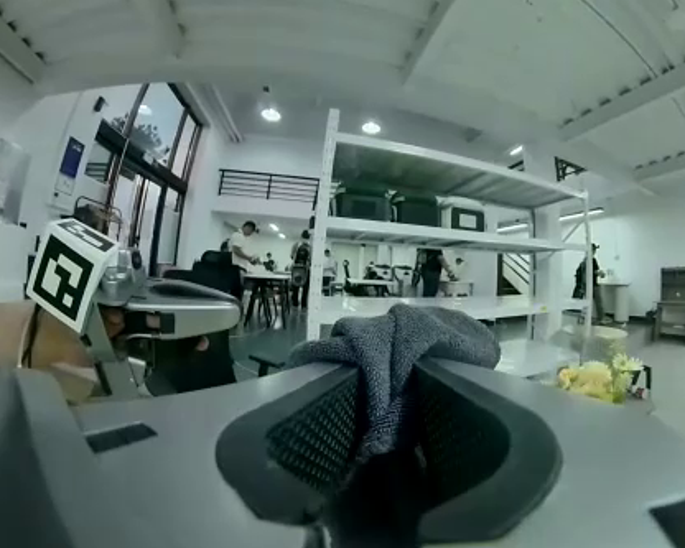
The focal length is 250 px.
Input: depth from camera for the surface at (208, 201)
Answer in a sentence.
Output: From the lens, the surface at (208, 201) is about 6.54 m away.
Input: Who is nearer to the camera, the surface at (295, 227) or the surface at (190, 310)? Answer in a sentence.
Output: Depth-wise, of the surface at (295, 227) and the surface at (190, 310), the nearer is the surface at (190, 310).
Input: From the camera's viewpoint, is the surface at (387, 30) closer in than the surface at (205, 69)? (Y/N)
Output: Y
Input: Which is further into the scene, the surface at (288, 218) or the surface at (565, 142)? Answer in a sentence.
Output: When the surface at (288, 218) and the surface at (565, 142) are compared by camera distance, the farther is the surface at (288, 218).
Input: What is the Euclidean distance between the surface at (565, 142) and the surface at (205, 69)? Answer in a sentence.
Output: Taking depth into account, the surface at (565, 142) and the surface at (205, 69) are 3.54 m apart.
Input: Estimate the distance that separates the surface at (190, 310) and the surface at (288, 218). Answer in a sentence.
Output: The segment joining the surface at (190, 310) and the surface at (288, 218) has a length of 7.14 m.
